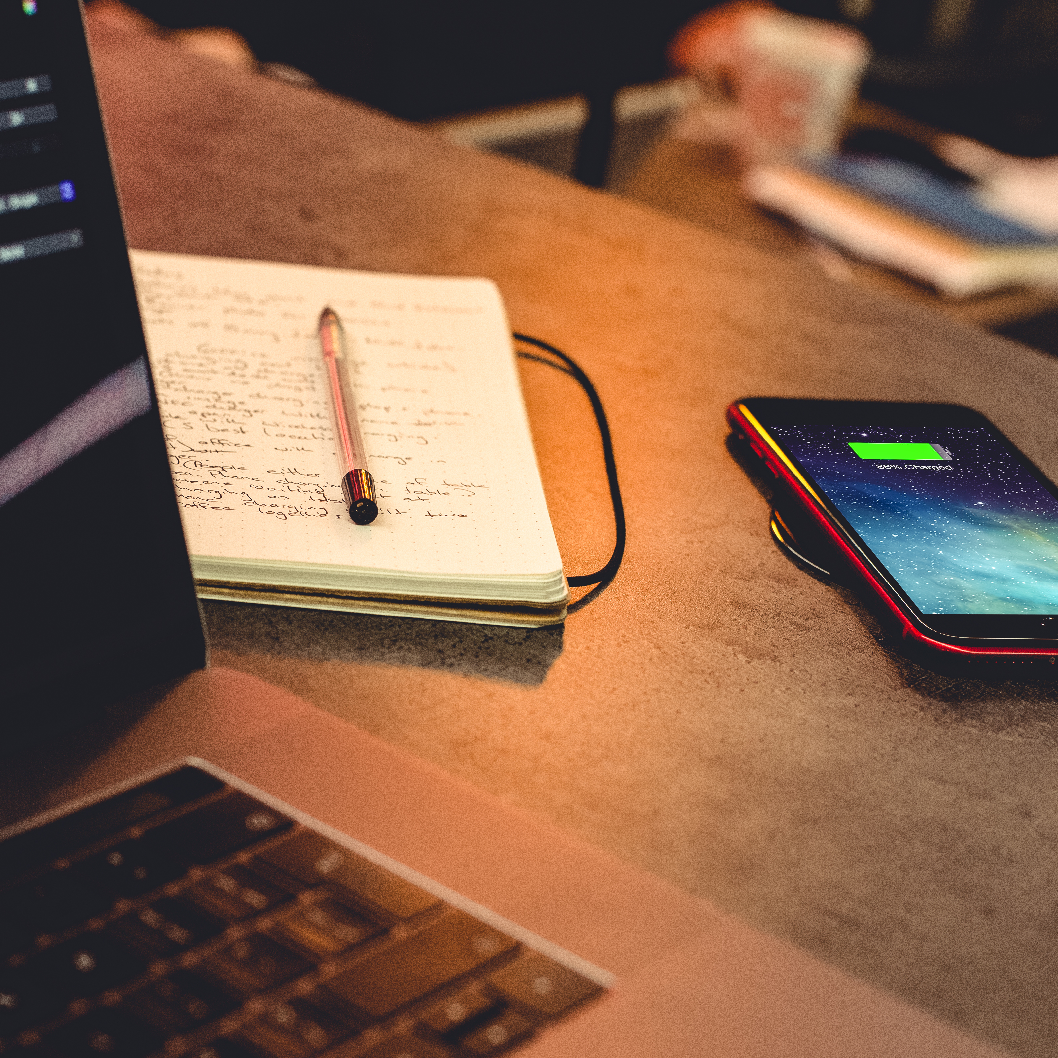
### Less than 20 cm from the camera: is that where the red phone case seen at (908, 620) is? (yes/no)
no

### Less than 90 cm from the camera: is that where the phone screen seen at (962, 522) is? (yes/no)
yes

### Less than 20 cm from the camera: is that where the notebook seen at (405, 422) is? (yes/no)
no

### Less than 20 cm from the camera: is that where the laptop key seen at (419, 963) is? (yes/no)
no

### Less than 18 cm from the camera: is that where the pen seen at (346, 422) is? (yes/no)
no

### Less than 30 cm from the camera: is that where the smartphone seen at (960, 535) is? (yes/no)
no

